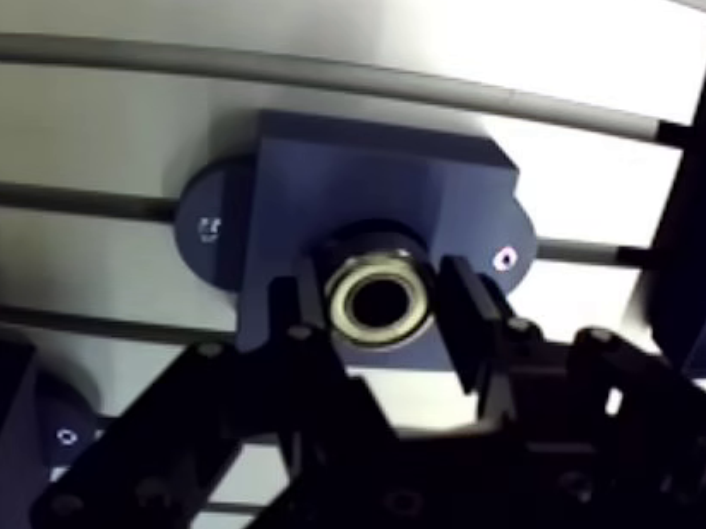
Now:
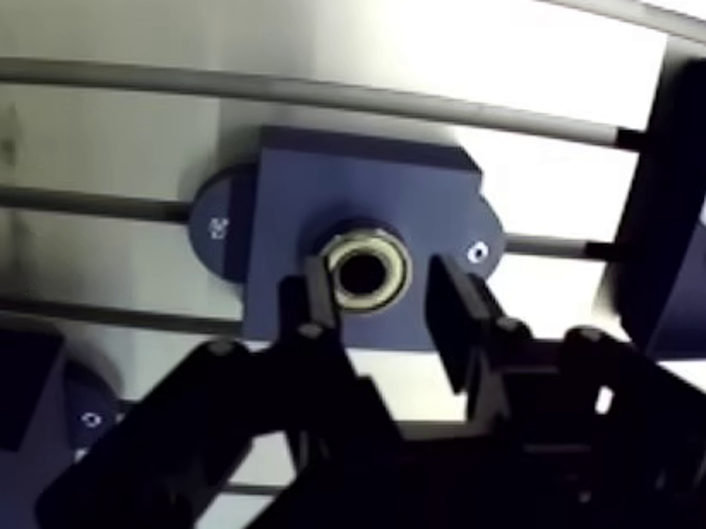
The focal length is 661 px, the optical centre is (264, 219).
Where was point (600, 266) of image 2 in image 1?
[634, 273]
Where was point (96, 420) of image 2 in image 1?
[73, 437]
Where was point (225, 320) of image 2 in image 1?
[216, 331]
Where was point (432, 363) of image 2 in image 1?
[446, 384]
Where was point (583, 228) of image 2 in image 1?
[617, 233]
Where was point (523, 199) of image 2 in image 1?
[556, 198]
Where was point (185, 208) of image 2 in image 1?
[171, 205]
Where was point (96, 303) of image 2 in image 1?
[71, 311]
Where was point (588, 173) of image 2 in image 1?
[627, 171]
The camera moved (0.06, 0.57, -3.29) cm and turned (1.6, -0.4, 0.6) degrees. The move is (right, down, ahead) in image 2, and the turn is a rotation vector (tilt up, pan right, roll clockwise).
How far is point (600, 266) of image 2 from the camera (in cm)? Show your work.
Match in image 1: (634, 273)
Lens distortion: too large to triangulate
Depth ≈ 25.5 cm
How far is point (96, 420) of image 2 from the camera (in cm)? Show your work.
Match in image 1: (73, 437)
Lens distortion: too large to triangulate
Depth ≈ 27.6 cm
